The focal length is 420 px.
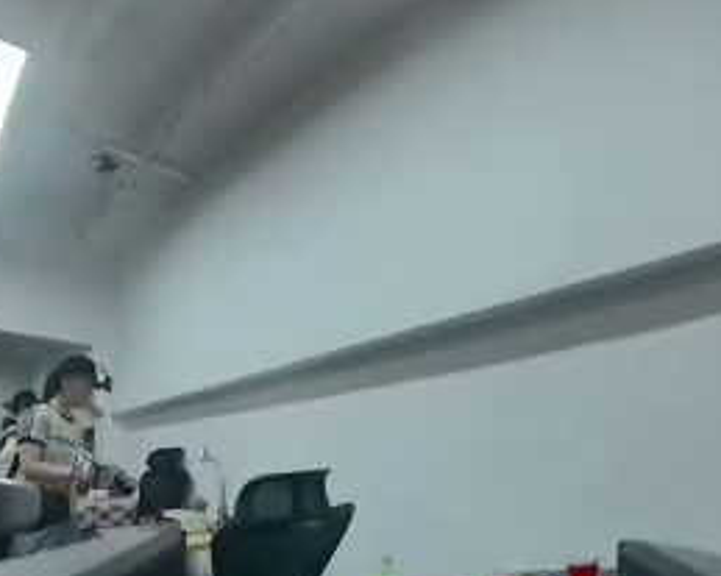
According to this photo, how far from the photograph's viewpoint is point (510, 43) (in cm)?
151.9

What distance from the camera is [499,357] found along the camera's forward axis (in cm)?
139.1

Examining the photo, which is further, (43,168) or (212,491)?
(43,168)

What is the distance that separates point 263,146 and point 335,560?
2353 millimetres

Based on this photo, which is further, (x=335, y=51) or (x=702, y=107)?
(x=335, y=51)

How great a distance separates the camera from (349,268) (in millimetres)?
1787

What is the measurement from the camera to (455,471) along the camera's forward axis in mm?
1381

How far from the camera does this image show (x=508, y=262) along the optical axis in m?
1.299

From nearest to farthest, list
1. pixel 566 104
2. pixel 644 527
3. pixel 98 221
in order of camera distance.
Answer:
1. pixel 644 527
2. pixel 566 104
3. pixel 98 221

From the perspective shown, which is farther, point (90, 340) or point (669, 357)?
point (90, 340)

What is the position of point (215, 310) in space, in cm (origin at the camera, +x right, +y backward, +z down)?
(-88.1, -249.6, 12.5)

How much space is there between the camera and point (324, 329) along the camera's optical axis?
179.7cm

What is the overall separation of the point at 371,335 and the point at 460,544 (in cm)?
84.6

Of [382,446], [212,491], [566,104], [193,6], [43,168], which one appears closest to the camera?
[566,104]

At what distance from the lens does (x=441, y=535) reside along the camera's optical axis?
1.339m

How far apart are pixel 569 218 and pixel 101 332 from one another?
4.113 meters

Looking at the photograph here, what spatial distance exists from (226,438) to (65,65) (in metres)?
2.529

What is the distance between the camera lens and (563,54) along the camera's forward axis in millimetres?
1346

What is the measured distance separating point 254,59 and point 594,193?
199.3 cm

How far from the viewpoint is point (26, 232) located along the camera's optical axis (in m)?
3.465

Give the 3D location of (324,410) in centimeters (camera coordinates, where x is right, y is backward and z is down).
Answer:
(-17.3, -189.5, 56.8)

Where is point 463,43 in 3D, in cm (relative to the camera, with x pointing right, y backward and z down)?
(42.8, -168.4, -107.2)

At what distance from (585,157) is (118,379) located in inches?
154.26
